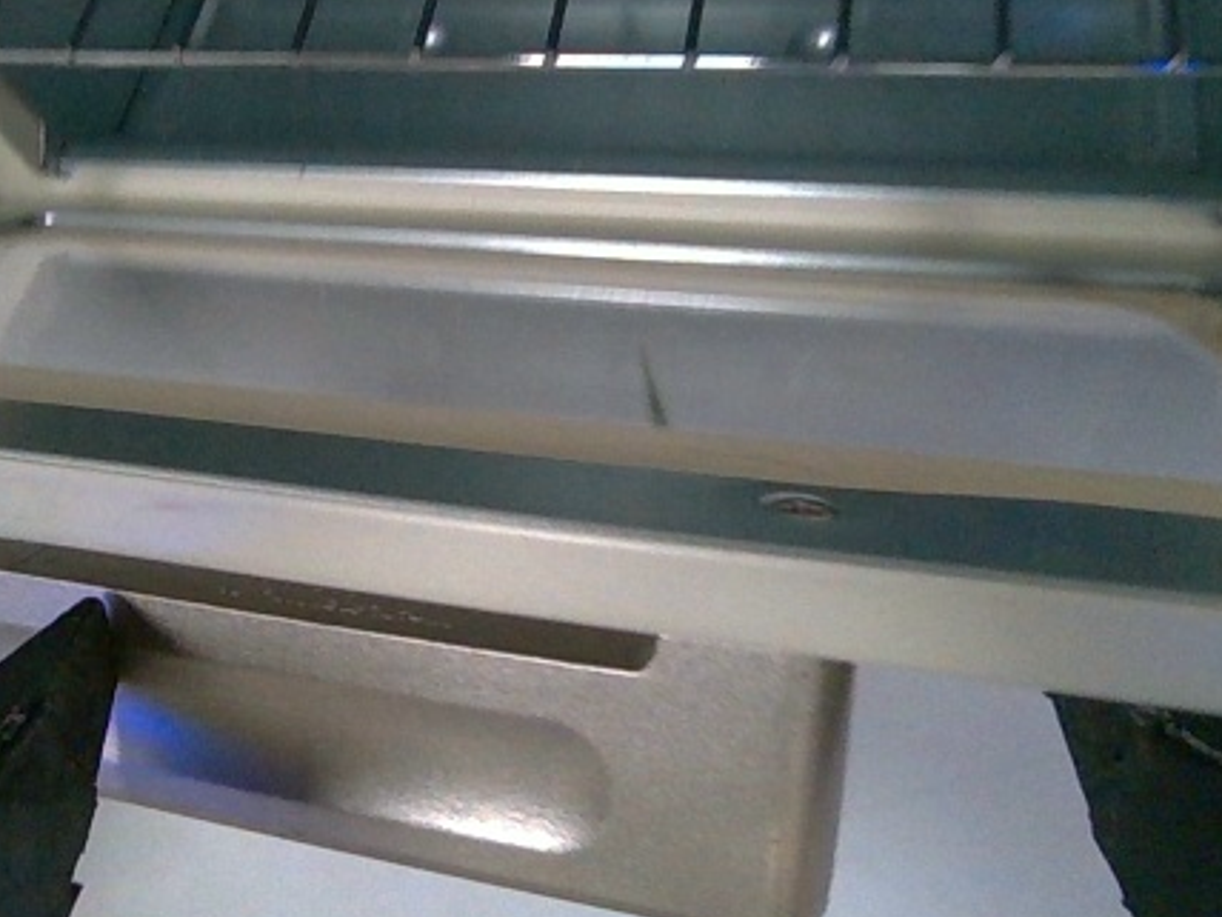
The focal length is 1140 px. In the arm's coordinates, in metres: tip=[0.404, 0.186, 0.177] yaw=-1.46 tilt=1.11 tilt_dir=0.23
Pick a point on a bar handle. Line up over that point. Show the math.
Bar handle: pixel (272, 724)
Spot straight below the gripper: (558, 631)
Offset right in the picture ≈ -0.024 m
Offset up in the picture ≈ -0.008 m
Picture right, in the arm's axes = (cos(yaw), sin(yaw)) = (cos(-1.46), sin(-1.46)) = (0.111, -0.994)
Picture up, in the arm's axes = (-sin(yaw), cos(yaw)) = (0.994, 0.111)
Move = offset right × picture right + offset up × picture up = -0.024 × (0.111, -0.994) + (-0.008) × (0.994, 0.111) = (-0.011, 0.023) m
New position = tip + move = (0.404, 0.186) + (-0.011, 0.023) = (0.393, 0.209) m
Length of the move = √((-0.011)² + 0.023²) = 0.025 m
Lined up before moving (within 0.02 m)? 0.025 ≥ 0.02, so no
